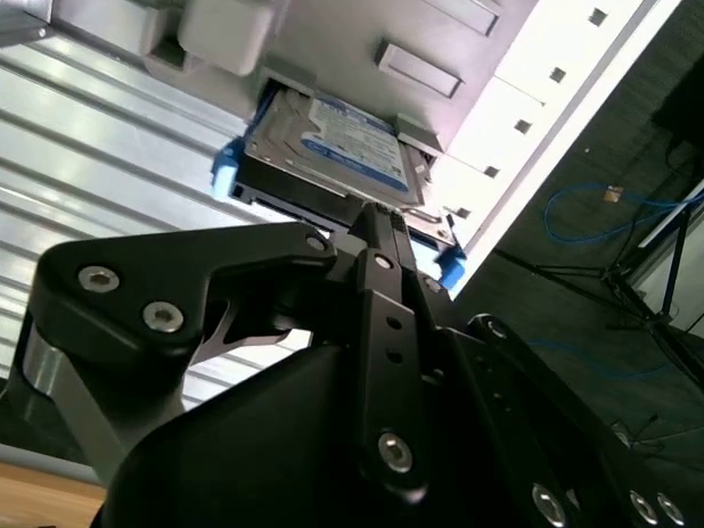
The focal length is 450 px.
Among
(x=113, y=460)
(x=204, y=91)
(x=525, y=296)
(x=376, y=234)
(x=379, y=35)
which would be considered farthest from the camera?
(x=525, y=296)

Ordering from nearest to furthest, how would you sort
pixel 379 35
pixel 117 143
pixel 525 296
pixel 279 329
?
1. pixel 279 329
2. pixel 379 35
3. pixel 117 143
4. pixel 525 296

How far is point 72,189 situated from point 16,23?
0.129m

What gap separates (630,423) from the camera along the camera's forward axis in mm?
1736

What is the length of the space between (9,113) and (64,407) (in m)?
0.346

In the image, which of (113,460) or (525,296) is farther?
(525,296)

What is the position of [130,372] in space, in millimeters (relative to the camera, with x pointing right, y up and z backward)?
(-35, -17, -70)

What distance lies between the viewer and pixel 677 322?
1.301 meters

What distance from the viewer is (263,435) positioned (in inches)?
2.59

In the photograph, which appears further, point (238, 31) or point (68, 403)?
point (238, 31)

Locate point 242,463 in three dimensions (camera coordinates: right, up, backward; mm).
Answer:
(-15, -27, -60)

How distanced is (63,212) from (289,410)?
37.8cm

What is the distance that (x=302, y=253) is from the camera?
108 millimetres

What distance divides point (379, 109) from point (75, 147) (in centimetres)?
23.1

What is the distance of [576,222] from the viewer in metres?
1.260

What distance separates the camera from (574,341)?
4.913 ft

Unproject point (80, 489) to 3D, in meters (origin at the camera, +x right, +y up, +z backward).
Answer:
(-0.572, -0.476, -0.935)

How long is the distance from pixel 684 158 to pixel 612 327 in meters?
0.554

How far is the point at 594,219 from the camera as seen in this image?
125.3 centimetres

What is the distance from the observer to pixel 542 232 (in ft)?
4.186

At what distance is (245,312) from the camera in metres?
0.107

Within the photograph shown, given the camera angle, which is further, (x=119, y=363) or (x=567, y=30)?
(x=567, y=30)

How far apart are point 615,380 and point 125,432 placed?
185.5 cm
